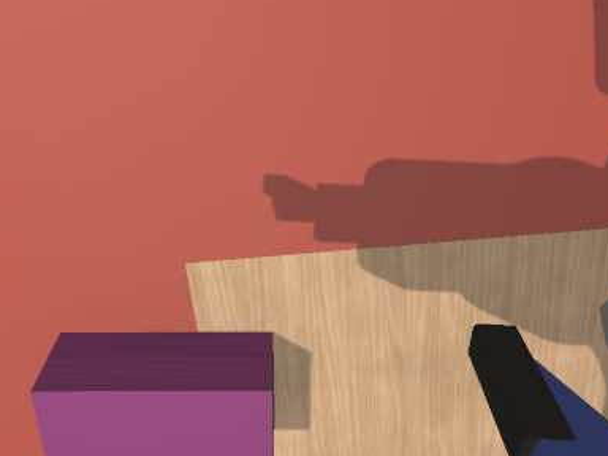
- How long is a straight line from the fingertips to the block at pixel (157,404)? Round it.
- 15 cm
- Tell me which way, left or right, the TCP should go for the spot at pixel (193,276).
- left
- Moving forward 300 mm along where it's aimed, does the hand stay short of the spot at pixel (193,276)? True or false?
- false
